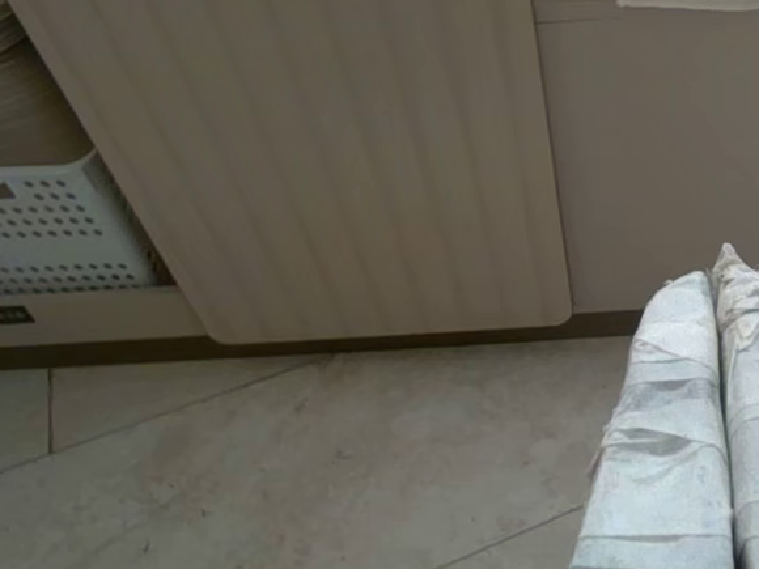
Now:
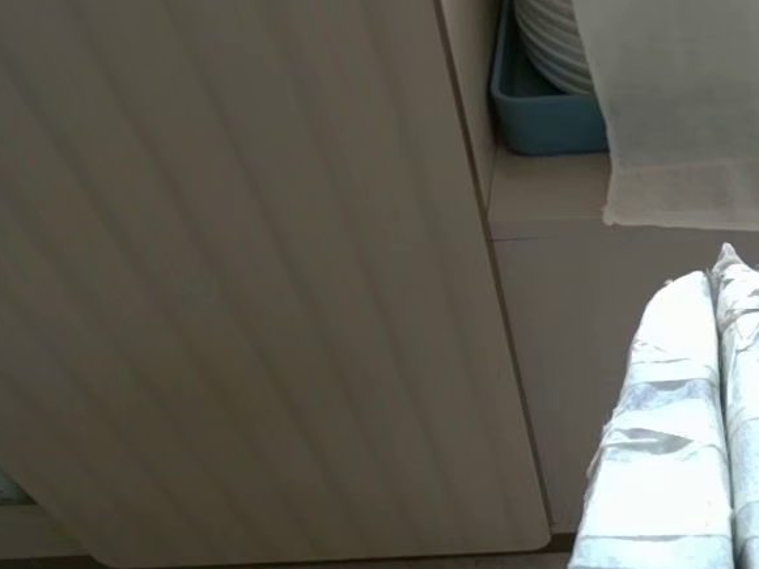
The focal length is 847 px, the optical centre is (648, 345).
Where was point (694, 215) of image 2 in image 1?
out of view
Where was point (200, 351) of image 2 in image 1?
[316, 120]
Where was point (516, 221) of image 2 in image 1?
[555, 7]
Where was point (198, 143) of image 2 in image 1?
out of view
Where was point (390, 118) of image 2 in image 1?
out of view
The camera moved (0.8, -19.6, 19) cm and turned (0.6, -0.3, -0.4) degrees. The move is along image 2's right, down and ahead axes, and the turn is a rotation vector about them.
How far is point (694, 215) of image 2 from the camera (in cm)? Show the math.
Match in image 1: out of view, so can't triangulate
Depth ~ 48.9 cm
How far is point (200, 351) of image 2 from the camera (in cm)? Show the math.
Match in image 1: (316, 120)
Lens distortion: small
Corrected for the turn = (316, 120) rotated by (-0.6, 0.3, 0.4) degrees = (324, 128)
Parallax in y = 128 - 351 = -223 px
Pixels from centre = 128 - 345 = -217 px
Depth = (focal length * move down - pixels from centre * move ahead) / parallax = (847 * (-19.6) - (-217) * 19) / (-223) = (-16601.2 - (-4123)) / (-223) = -12478.2 / (-223) = 56.0 cm
